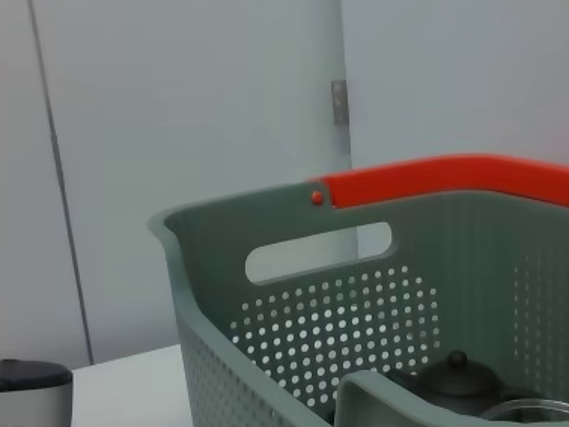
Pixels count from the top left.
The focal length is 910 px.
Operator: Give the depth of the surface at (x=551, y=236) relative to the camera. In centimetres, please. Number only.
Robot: 56.2
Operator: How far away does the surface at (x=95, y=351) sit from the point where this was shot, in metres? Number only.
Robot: 0.836
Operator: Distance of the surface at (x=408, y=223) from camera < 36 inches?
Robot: Yes
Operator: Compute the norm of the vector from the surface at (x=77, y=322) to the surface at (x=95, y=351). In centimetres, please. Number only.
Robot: 3.4
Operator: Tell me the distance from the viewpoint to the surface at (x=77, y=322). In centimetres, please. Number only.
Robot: 82.3
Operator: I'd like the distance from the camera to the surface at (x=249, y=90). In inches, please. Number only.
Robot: 31.8
